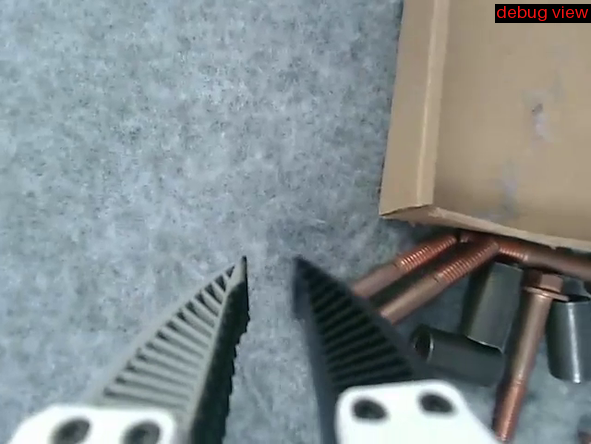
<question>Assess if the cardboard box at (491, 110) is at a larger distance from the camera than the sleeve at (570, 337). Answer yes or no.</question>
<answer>yes</answer>
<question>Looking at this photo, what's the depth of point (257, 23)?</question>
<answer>It's about 0.169 metres away.</answer>
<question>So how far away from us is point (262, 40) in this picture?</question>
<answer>Close to 0.168 metres.</answer>
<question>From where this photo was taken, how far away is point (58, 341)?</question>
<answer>Roughly 0.158 metres from the viewpoint.</answer>
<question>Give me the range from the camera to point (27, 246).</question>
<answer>It's about 0.159 metres away.</answer>
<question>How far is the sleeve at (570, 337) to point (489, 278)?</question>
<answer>It comes to 0.034 metres.</answer>
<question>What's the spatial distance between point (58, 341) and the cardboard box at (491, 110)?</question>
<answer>The distance is about 0.192 metres.</answer>
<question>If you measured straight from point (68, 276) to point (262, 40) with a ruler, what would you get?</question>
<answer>Approximately 0.119 metres.</answer>
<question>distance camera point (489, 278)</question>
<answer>Maybe 0.150 metres.</answer>
